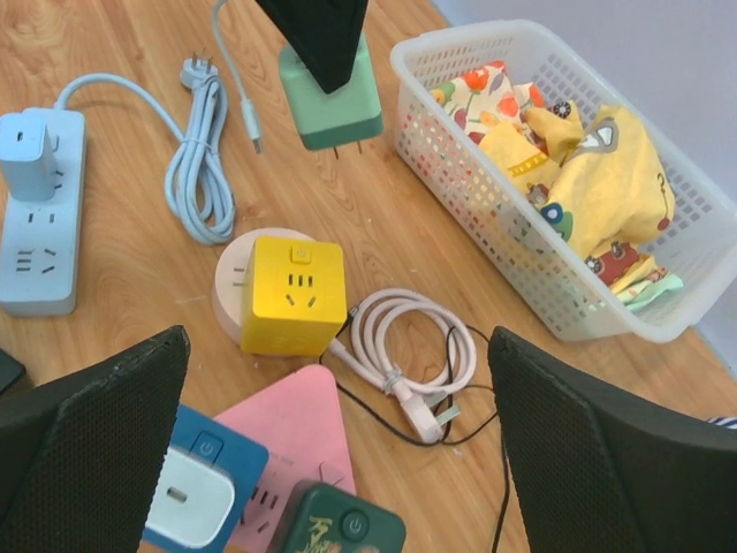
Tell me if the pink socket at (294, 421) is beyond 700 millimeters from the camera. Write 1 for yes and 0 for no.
0
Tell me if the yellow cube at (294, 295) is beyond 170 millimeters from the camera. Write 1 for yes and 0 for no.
1
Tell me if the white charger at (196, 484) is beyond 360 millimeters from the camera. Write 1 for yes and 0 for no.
0
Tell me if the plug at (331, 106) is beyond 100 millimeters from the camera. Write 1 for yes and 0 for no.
1
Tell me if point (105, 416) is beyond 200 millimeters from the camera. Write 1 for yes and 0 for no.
0
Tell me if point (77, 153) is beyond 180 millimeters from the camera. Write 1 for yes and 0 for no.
1
